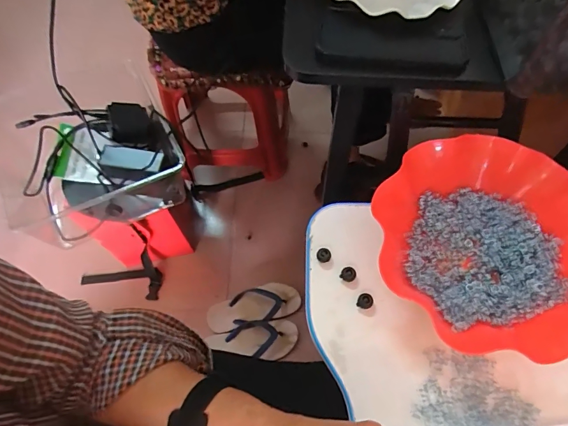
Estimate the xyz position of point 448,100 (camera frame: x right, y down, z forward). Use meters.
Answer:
(0.241, -0.165, 0.562)

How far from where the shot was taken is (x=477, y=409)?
0.35 m

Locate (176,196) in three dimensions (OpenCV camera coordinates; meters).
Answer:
(-0.224, -0.034, 0.837)

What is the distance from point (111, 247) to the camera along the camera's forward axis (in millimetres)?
1023

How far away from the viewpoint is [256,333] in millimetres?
998

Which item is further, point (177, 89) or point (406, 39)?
point (177, 89)

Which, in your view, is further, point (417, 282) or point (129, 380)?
point (417, 282)

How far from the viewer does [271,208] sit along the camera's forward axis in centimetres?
120.5

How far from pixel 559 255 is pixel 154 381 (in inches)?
15.91

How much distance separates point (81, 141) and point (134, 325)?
2.035ft

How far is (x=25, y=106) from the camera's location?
799mm

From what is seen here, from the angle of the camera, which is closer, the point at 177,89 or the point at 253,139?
the point at 177,89

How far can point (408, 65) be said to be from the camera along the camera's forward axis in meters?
0.42

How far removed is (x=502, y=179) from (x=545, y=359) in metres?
0.20

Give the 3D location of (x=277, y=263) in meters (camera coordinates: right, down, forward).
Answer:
(-0.017, 0.141, 1.104)

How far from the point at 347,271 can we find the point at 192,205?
34.39 inches

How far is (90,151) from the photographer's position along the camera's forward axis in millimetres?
872

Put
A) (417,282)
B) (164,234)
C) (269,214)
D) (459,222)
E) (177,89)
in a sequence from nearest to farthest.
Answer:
(417,282), (459,222), (177,89), (164,234), (269,214)

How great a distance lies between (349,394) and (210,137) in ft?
3.35

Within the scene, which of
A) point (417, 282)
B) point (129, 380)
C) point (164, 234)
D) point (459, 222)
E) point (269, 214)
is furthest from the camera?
point (269, 214)

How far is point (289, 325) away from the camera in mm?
1012

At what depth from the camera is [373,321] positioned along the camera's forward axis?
39.4 cm

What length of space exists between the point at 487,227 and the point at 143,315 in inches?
14.49
